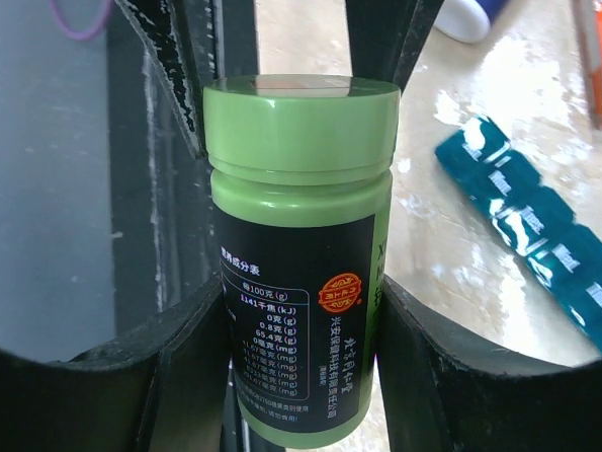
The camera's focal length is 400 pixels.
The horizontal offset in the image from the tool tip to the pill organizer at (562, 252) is 5.9 inches right.
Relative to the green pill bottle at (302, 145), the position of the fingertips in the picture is lower.
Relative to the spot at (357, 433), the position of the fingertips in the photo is higher.
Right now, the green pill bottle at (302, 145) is 3.0 inches from the gripper tips.
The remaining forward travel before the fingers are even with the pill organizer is 2.2 inches.
